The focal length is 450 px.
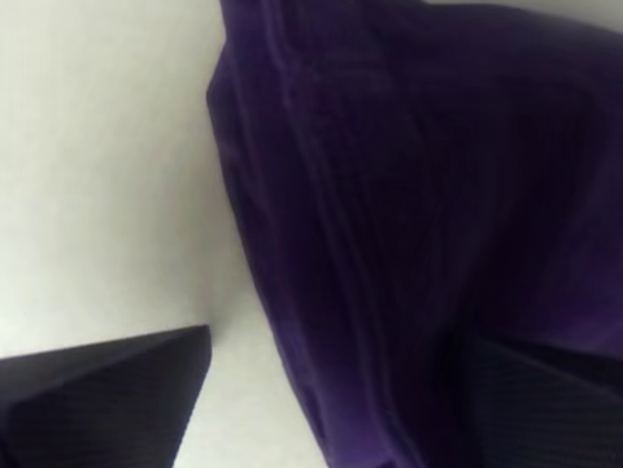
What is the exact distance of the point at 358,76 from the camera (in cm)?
11.4

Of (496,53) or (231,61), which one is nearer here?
(231,61)

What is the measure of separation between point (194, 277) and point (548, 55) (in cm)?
15.5

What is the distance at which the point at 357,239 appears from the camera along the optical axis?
0.10 metres

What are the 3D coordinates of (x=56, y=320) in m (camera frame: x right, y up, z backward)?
(-0.072, -0.024, -0.110)

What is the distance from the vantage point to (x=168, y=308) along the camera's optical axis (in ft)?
0.39

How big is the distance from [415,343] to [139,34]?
12.1 cm

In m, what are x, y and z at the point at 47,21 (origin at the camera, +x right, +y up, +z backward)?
(-0.086, 0.068, -0.115)

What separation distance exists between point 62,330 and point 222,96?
81mm

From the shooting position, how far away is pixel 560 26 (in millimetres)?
167

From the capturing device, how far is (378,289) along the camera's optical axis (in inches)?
3.97

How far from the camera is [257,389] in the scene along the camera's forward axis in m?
0.12

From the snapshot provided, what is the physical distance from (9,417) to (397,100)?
0.11 metres

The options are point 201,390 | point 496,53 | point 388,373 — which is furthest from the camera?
point 496,53

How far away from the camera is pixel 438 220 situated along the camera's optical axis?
115mm

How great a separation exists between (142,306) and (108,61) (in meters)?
0.07

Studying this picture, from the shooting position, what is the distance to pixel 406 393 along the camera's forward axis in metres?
0.10

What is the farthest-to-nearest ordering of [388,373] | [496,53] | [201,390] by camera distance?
[496,53], [201,390], [388,373]

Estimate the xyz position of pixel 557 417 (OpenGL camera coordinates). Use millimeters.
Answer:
(40, -30, -61)

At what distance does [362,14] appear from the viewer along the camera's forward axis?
0.13 meters

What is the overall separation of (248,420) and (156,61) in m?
0.11

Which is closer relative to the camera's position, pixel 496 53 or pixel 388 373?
pixel 388 373
